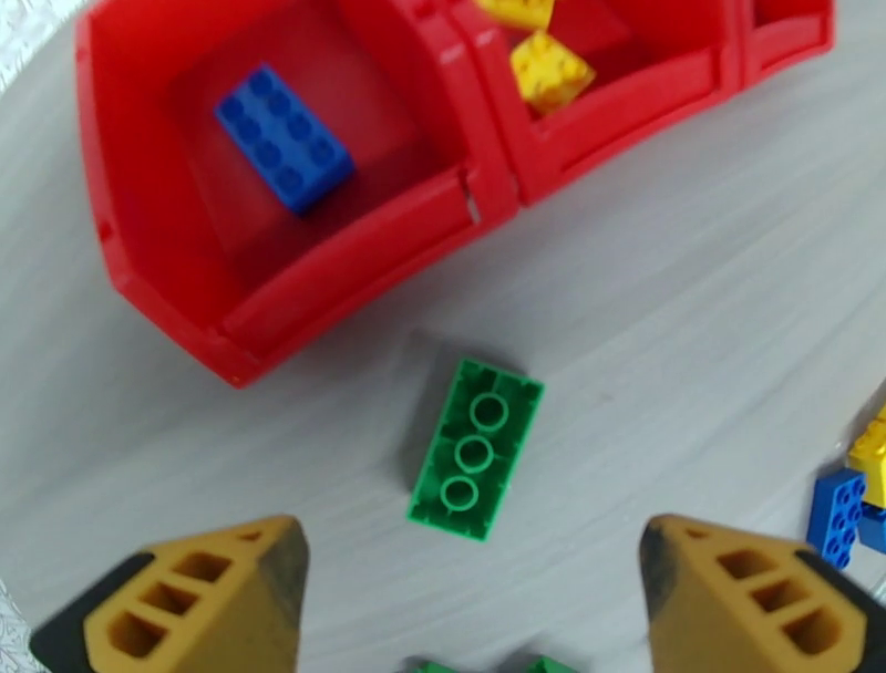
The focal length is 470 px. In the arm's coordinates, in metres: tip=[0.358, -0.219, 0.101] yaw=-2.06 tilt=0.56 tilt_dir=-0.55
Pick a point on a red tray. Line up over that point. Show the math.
Red tray: pixel (331, 282)
Where the gripper would land: (459, 474)
Gap right in the picture ≈ -0.041 m
Gap up in the picture ≈ 0.065 m
Picture right, in the arm's axes = (cos(yaw), sin(yaw)) = (cos(-2.06), sin(-2.06)) = (-0.470, -0.883)
Picture up, in the arm's axes = (-sin(yaw), cos(yaw)) = (0.883, -0.470)
Move = gap right × picture right + gap up × picture up = -0.041 × (-0.470, -0.883) + 0.065 × (0.883, -0.470) = (0.077, 0.006) m
New position = tip + move = (0.358, -0.219) + (0.077, 0.006) = (0.435, -0.213) m
Length of the move = √(0.077² + 0.006²) = 0.077 m
Lined up before the move (within 0.02 m)? 0.077 ≥ 0.02, so no
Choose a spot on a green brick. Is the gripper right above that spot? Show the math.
Green brick: pixel (475, 449)
Where the gripper would land: (459, 474)
Gap right in the picture ≈ 0.006 m
Gap up in the picture ≈ 0.008 m
Picture right, in the arm's axes = (cos(yaw), sin(yaw)) = (cos(-2.06), sin(-2.06)) = (-0.470, -0.883)
Picture up, in the arm's axes = (-sin(yaw), cos(yaw)) = (0.883, -0.470)
Move = gap right × picture right + gap up × picture up = 0.006 × (-0.470, -0.883) + 0.008 × (0.883, -0.470) = (0.004, -0.009) m
New position = tip + move = (0.358, -0.219) + (0.004, -0.009) = (0.362, -0.228) m
Length of the move = √(0.004² + (-0.009)²) = 0.010 m
Lined up (within 0.02 m)? 0.010 < 0.02, so yes
